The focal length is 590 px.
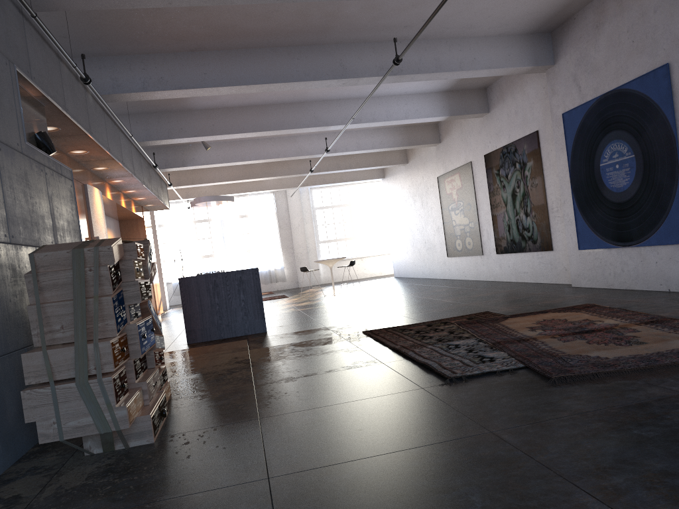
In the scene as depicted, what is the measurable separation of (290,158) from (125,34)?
7146mm

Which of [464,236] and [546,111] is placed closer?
[546,111]

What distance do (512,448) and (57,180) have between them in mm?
4498

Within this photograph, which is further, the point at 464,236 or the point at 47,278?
the point at 464,236

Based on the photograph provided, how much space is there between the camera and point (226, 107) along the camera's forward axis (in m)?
10.8

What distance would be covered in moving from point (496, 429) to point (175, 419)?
7.41 feet

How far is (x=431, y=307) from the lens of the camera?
912 centimetres

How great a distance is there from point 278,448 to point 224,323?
223 inches

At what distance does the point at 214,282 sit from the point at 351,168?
9.42 meters

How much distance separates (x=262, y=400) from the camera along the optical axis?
425 centimetres

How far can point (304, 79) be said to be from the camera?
8240 mm

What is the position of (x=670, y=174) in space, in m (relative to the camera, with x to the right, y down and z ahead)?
(3.65, -1.11, 7.01)

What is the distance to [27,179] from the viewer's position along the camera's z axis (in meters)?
4.39

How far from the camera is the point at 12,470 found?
131 inches

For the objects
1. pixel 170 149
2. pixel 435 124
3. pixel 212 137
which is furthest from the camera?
pixel 435 124

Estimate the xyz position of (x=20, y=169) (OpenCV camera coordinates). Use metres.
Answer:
(-2.50, -0.71, 4.26)

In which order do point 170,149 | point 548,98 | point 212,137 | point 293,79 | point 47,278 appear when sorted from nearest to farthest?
1. point 47,278
2. point 293,79
3. point 548,98
4. point 212,137
5. point 170,149

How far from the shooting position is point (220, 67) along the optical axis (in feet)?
26.3

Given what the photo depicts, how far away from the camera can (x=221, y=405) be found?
428 centimetres

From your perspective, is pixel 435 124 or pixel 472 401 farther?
pixel 435 124

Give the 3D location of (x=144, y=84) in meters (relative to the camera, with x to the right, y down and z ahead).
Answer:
(-2.92, -2.43, 7.80)

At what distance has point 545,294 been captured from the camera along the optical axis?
28.8 ft

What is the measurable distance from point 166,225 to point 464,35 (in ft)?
51.5
